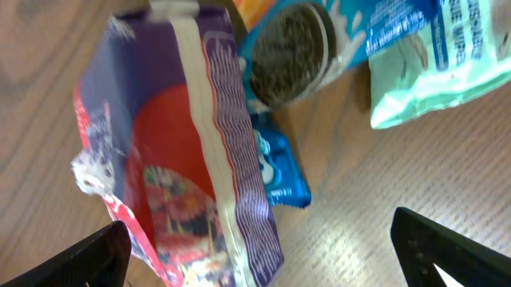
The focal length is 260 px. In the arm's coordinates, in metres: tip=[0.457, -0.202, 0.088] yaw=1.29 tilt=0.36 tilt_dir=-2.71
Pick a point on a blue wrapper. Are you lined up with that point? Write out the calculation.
Blue wrapper: at (288, 191)
Spot straight below the gripper: (263, 216)
Error right in the picture ≈ 0.004 m
Error up in the picture ≈ -0.009 m (measured in the arm's xy plane; from this camera angle, the point appears above the landing spot)
Picture right, in the arm's axes = (cos(yaw), sin(yaw)) = (cos(1.29), sin(1.29)) = (0.277, 0.961)
Picture up, in the arm's axes = (-sin(yaw), cos(yaw)) = (-0.961, 0.277)
Move = error right * picture right + error up * picture up = 0.004 * (0.277, 0.961) + (-0.009) * (-0.961, 0.277) = (0.010, 0.001) m
New position = tip + move = (0.457, -0.202) + (0.010, 0.001) = (0.467, -0.201) m
Length of the move = sqrt(0.010^2 + 0.001^2) = 0.010 m
Lined up (within 0.02 m)? 0.010 < 0.02, so yes
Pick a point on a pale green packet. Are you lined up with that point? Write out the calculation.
Pale green packet: at (445, 64)
Spot straight below the gripper: (263, 216)
Error right in the picture ≈ 0.076 m
Error up in the picture ≈ 0.067 m
Picture right, in the arm's axes = (cos(yaw), sin(yaw)) = (cos(1.29), sin(1.29)) = (0.277, 0.961)
Picture up, in the arm's axes = (-sin(yaw), cos(yaw)) = (-0.961, 0.277)
Move = error right * picture right + error up * picture up = 0.076 * (0.277, 0.961) + 0.067 * (-0.961, 0.277) = (-0.043, 0.092) m
New position = tip + move = (0.457, -0.202) + (-0.043, 0.092) = (0.414, -0.110) m
Length of the move = sqrt((-0.043)^2 + 0.092^2) = 0.102 m
Lined up (within 0.02 m)? 0.102 >= 0.02, so no
